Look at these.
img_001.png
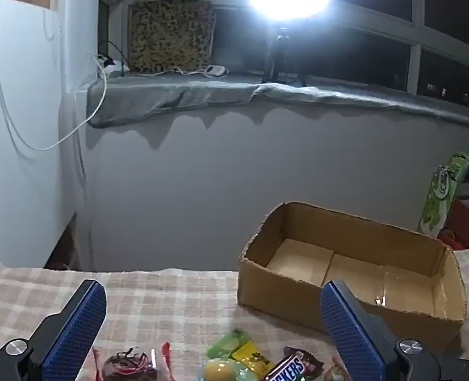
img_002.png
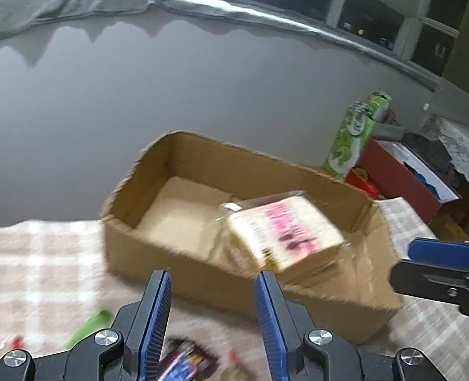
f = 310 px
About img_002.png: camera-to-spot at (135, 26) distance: 53.5 centimetres
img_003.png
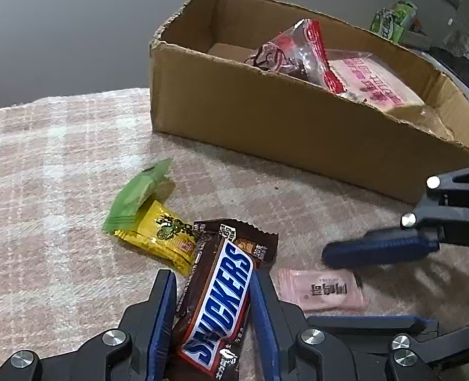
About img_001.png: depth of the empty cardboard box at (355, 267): 40.3 centimetres
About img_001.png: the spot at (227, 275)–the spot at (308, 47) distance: 135.7 centimetres
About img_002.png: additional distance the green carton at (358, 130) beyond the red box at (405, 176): 13.1 centimetres
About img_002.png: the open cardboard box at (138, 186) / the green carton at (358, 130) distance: 80.2 centimetres
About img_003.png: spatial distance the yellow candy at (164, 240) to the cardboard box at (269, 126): 8.7 centimetres
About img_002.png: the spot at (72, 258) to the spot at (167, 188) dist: 14.0 centimetres
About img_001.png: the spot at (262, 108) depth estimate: 73.0 centimetres
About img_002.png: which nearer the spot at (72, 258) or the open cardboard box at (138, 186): The spot at (72, 258)
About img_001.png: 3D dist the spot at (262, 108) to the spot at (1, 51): 57.4 centimetres
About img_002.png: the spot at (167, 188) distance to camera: 35.0 centimetres
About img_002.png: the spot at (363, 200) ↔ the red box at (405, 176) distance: 53.6 centimetres
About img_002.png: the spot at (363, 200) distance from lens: 34.8 centimetres
